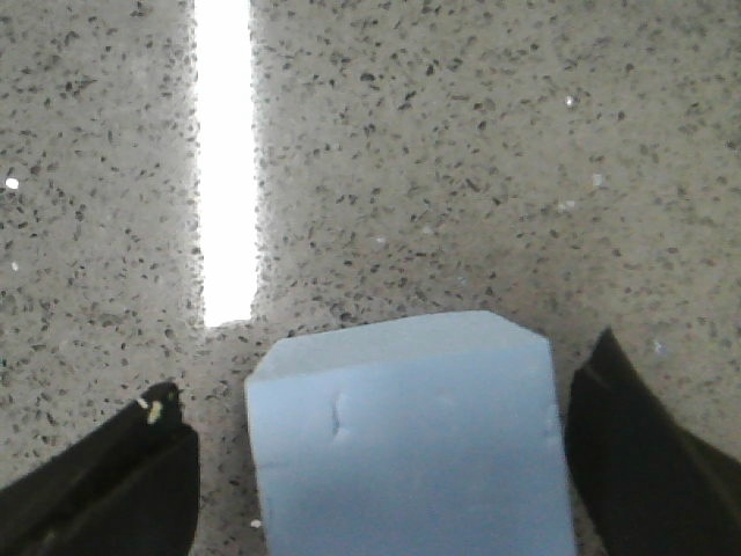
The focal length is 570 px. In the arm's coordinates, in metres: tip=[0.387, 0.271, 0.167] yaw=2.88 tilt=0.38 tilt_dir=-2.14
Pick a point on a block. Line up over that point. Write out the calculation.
Block: at (405, 437)
Going straight down, the gripper lands at: (381, 421)
Gap right in the image ~ 0.003 m
Gap up in the image ~ -0.001 m
Image right, in the arm's axes = (cos(yaw), sin(yaw)) = (cos(2.88), sin(2.88)) = (-0.966, 0.259)
Image up, in the arm's axes = (-sin(yaw), cos(yaw)) = (-0.259, -0.966)
Move = gap right * image right + gap up * image up = 0.003 * (-0.966, 0.259) + (-0.001) * (-0.259, -0.966) = (-0.003, 0.002) m
Target = tip + move = (0.387, 0.271) + (-0.003, 0.002) = (0.384, 0.273) m
Length of the move = sqrt((-0.003)**2 + 0.002**2) = 0.004 m
Lined up to begin with (within 0.02 m)? 0.004 < 0.02, so yes
